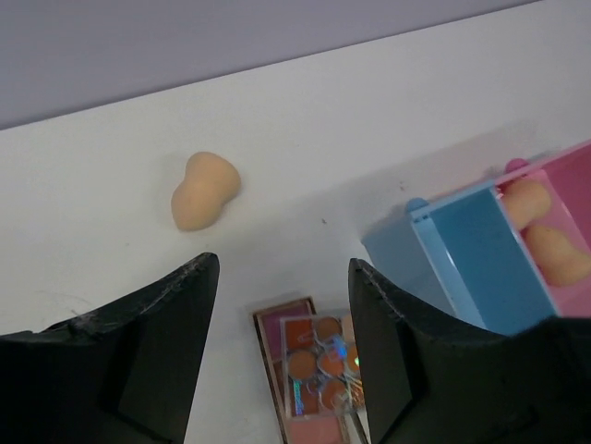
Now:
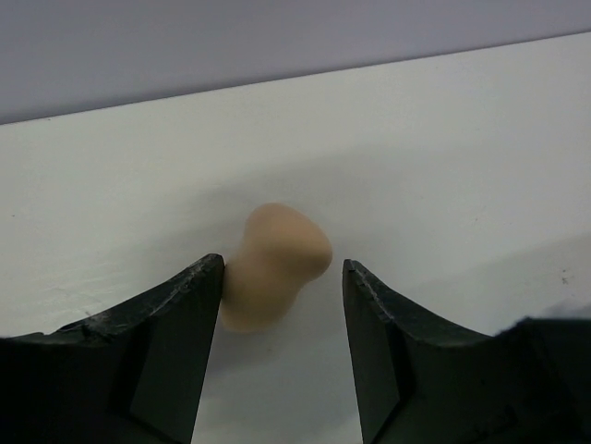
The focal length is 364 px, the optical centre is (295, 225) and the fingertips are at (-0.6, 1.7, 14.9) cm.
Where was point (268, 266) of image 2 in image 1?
[200, 190]
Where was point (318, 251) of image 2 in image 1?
[231, 180]
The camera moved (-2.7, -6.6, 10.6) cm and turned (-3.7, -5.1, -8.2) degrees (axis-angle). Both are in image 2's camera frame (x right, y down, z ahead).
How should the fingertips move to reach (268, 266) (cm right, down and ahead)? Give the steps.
In image 1: (200, 190)
Lens distortion: small
Corrected for the turn = (200, 190) rotated by (3.7, 5.1, 8.2) degrees = (241, 156)
Disparity in y = 156 - 266 = -110 px
Pixels from centre = 156 - 225 = -69 px
Depth = (focal length * move down - pixels from centre * move ahead) / disparity = (364 * (-6.6) - (-69) * 10.6) / (-110) = (-2402.4 - (-731.4)) / (-110) = -1671 / (-110) = 15.2 cm
Right of the camera = (x - centre x) * depth / focal length = (268 - 295) * 15.2 / 364 = -1.1 cm
Down from the camera = (y - centre y) * depth / focal length = (266 - 225) * 15.2 / 364 = 1.7 cm
Offset = (right, down, depth) - fingertips = (-1.1, 1.7, 15.2) - (-0.6, 1.7, 14.9) = (-0.5, 0.0, 0.3) cm
Would closing now pinch that exact spot? yes
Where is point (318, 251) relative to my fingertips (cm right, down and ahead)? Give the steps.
In image 1: (231, 180)
Lens distortion: small
Corrected for the turn = (231, 180) rotated by (3.7, 5.1, 8.2) degrees = (272, 150)
Disparity in y = 150 - 251 = -101 px
Pixels from centre = 150 - 225 = -75 px
Depth = (focal length * move down - pixels from centre * move ahead) / disparity = (364 * (-6.6) - (-75) * 10.6) / (-101) = (-2402.4 - (-795)) / (-101) = -1607.4 / (-101) = 15.9 cm
Right of the camera = (x - centre x) * depth / focal length = (318 - 295) * 15.9 / 364 = 1.0 cm
Down from the camera = (y - centre y) * depth / focal length = (251 - 225) * 15.9 / 364 = 1.1 cm
Offset = (right, down, depth) - fingertips = (1.0, 1.1, 15.9) - (-0.6, 1.7, 14.9) = (1.6, -0.6, 1.0) cm
Would closing now pinch that exact spot? maybe
